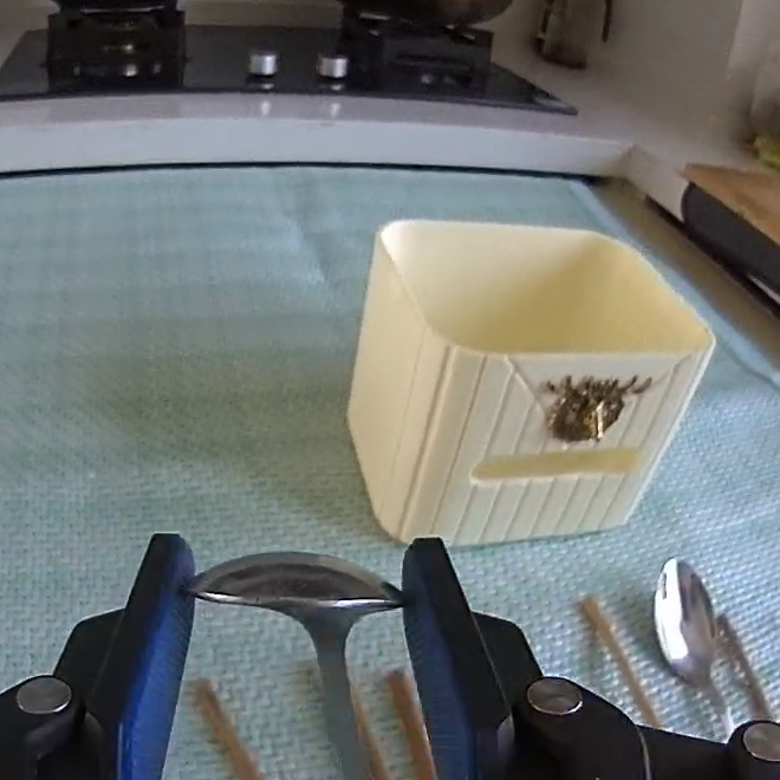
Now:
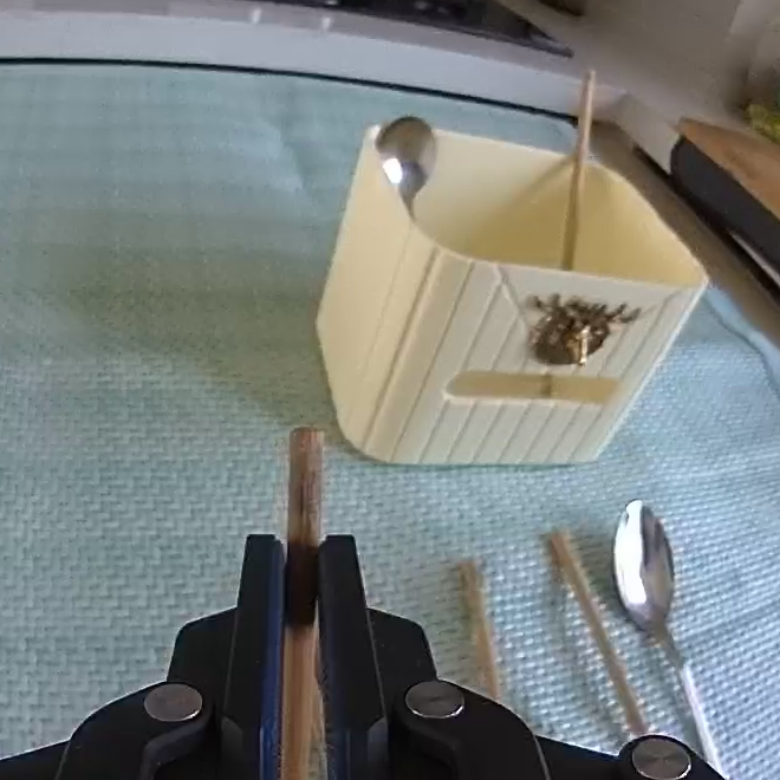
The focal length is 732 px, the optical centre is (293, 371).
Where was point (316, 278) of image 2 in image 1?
[343, 371]
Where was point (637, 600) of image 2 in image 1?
[679, 654]
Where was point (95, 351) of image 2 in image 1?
[136, 461]
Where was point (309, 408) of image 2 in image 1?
[345, 500]
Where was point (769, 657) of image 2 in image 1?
out of view
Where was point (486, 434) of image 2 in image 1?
[515, 512]
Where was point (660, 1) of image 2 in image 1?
[657, 45]
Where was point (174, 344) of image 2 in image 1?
[212, 449]
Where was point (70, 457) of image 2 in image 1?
[120, 565]
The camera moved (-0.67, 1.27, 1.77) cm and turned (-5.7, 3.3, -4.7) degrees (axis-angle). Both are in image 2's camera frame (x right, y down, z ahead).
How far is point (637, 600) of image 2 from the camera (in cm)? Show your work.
In image 1: (679, 654)
Lens distortion: too large to triangulate
Depth ≈ 30.9 cm
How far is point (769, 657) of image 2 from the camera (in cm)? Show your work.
In image 1: out of view, so can't triangulate
Depth ≈ 30.3 cm
